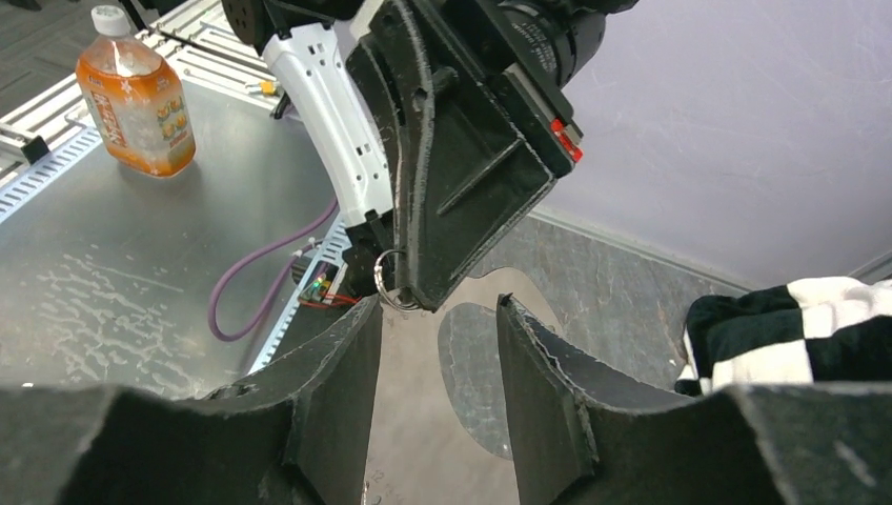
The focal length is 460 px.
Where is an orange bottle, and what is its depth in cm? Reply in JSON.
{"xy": [132, 86], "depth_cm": 49.4}
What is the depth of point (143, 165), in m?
0.577
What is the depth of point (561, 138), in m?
0.189
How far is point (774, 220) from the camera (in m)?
0.727
